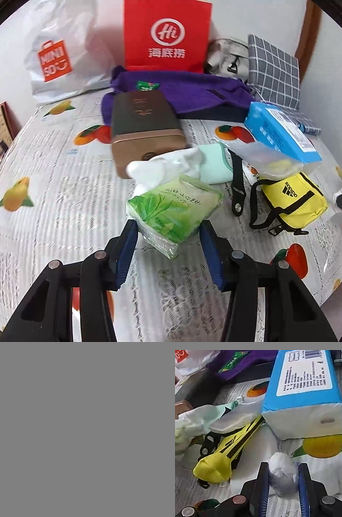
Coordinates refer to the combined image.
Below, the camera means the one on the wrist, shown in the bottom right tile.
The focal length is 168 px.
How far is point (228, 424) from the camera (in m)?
0.208
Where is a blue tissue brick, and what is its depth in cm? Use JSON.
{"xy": [304, 392], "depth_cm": 17.9}
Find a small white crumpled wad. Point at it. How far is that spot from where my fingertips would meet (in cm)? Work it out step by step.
Where the fingertips would meet: pixel (285, 471), depth ≈ 12.9 cm
Small white crumpled wad: pixel (281, 473), depth ≈ 11.1 cm
Forward = object depth − fingertip depth = 11.1 − 12.9 = -1.8 cm
Right of the fingertips ≈ -0.3 cm
Down from the fingertips ≈ -0.3 cm
Straight-line distance = √(forward² + right² + down²) = √((-1.8)² + (-0.3)² + (-0.3)²) = 1.8 cm
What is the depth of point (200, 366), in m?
0.532
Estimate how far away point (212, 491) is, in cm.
19.8
